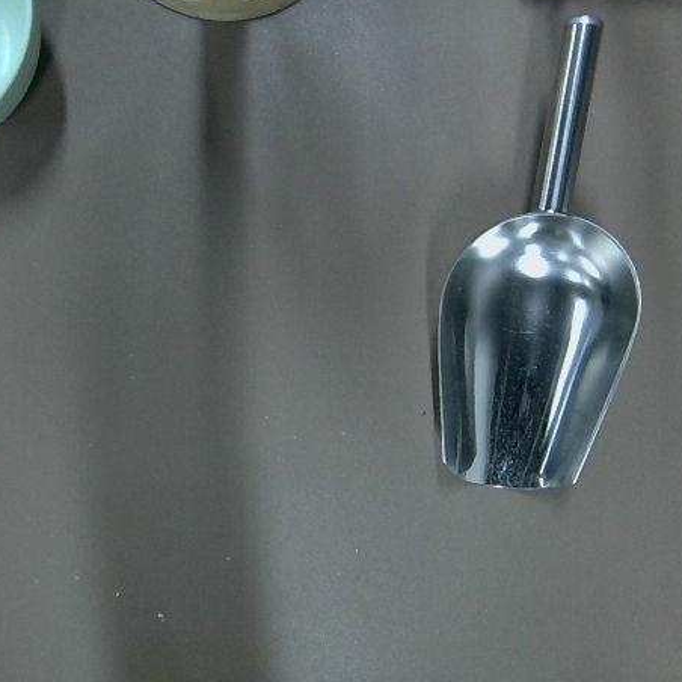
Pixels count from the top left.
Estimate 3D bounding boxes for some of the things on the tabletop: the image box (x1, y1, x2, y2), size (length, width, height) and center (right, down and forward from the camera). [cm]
- metal scoop: [439, 17, 641, 489], [22.5, 9.0, 5.4], [10.0, -3.7, 35.9] cm

